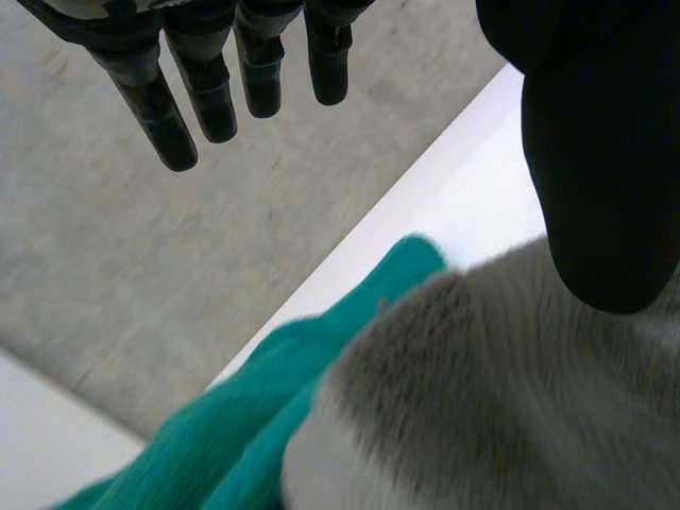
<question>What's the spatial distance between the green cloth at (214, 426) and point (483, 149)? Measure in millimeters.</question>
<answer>369</answer>
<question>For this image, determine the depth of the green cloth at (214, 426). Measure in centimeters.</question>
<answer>18.6</answer>
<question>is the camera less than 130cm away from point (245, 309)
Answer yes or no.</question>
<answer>yes</answer>
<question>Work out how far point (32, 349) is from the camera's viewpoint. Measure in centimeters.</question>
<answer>54.1</answer>
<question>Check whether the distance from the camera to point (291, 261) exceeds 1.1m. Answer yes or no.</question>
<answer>no</answer>
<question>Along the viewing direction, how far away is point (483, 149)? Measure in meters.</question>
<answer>0.429</answer>
